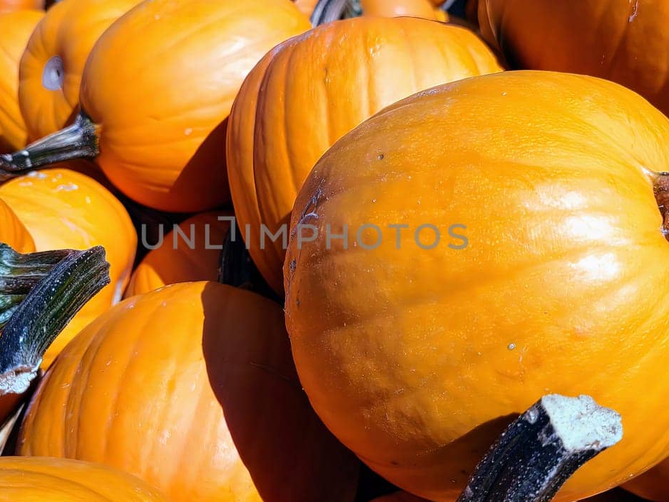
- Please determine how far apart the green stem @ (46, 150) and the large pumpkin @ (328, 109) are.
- about 26.0 cm
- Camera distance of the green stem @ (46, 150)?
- about 61.7 cm
